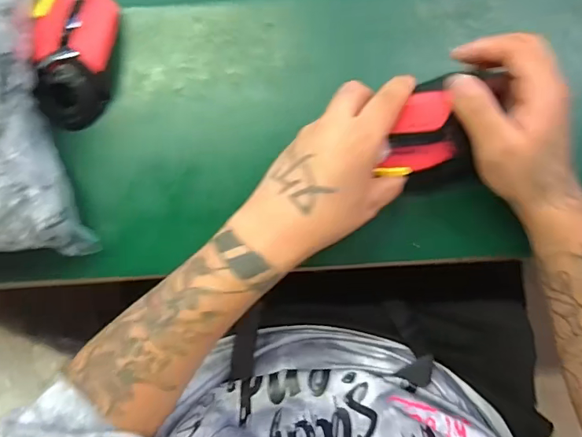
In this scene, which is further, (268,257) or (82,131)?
(82,131)

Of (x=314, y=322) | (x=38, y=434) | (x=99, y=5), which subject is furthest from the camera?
(x=314, y=322)

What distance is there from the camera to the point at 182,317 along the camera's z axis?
0.335m

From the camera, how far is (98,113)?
1.397 ft

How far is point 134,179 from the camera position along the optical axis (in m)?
0.431

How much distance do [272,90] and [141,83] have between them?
12.2cm

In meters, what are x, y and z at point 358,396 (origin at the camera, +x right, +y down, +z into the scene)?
(0.054, 0.144, 0.383)

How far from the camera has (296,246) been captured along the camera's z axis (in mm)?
332

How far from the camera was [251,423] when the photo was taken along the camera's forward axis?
0.373m

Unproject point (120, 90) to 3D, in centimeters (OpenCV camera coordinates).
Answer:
(-15.9, -11.9, 42.6)

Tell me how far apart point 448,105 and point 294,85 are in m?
0.140

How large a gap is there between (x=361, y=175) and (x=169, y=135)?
0.192m

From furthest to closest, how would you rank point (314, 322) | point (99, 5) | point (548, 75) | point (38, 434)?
point (314, 322), point (99, 5), point (548, 75), point (38, 434)

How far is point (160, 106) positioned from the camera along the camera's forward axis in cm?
42.5

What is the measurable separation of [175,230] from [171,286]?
0.326ft

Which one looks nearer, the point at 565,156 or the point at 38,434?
the point at 38,434

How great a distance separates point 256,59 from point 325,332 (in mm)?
280

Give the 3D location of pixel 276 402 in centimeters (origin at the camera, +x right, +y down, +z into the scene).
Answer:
(-1.3, 15.2, 38.8)

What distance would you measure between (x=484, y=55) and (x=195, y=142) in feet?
0.826

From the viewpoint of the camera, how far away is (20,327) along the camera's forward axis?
23.78 inches

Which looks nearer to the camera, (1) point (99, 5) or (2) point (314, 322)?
(1) point (99, 5)

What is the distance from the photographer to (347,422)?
0.368 metres

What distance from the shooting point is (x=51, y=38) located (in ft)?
1.287
